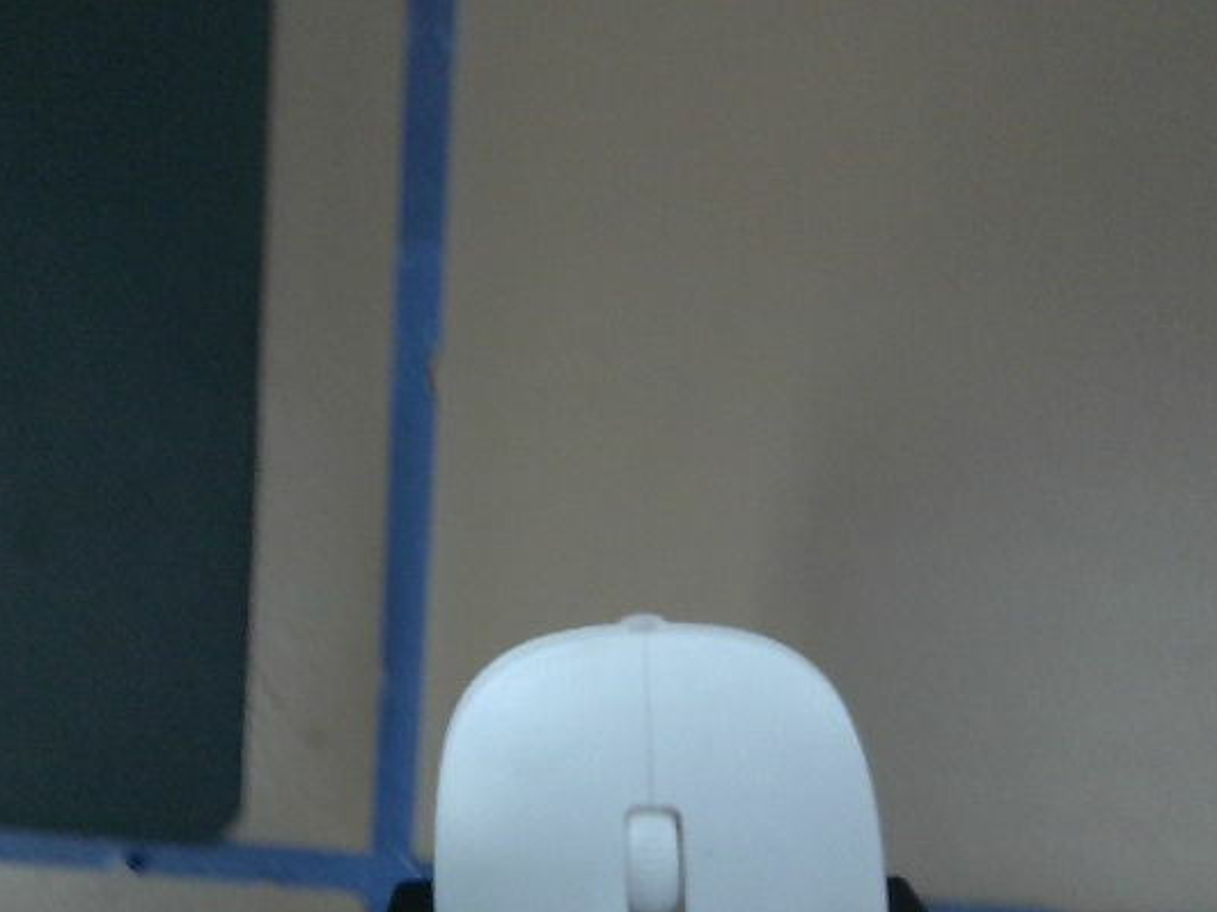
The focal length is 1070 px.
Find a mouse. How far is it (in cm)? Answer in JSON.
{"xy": [661, 878], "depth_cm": 13.8}
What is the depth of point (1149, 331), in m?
0.225
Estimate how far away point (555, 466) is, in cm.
22.8
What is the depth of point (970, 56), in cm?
21.4
